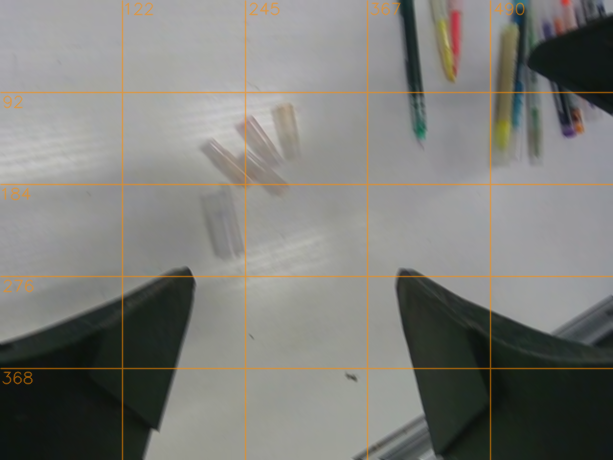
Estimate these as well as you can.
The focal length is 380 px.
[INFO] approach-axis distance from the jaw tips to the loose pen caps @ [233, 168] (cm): 9
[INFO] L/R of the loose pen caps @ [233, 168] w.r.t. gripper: left
